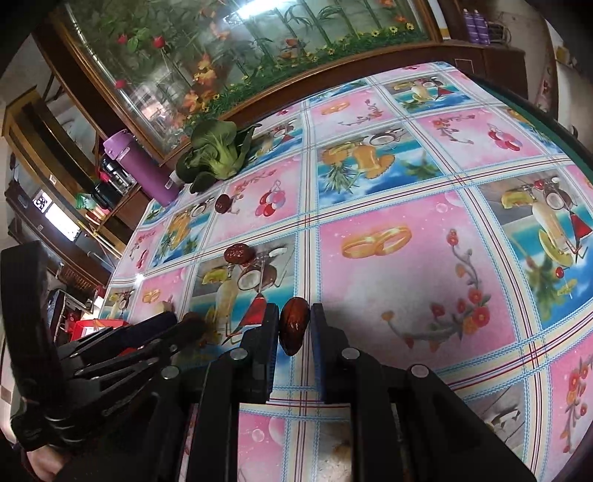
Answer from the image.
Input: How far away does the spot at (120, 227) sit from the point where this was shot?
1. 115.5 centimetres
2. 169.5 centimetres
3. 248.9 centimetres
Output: 2.
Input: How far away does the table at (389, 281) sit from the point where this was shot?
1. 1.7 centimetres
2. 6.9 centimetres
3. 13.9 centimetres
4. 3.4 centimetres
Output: 3.
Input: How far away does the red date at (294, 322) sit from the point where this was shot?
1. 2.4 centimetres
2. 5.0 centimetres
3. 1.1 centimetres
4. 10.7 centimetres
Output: 4.
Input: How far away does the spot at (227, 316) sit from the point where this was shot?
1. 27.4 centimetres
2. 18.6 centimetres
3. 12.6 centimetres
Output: 2.
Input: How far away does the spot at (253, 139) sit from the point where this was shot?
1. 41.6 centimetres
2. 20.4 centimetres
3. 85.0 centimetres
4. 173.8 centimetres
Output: 1.
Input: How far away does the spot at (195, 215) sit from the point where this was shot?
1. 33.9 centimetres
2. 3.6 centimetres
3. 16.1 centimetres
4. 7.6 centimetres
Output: 1.
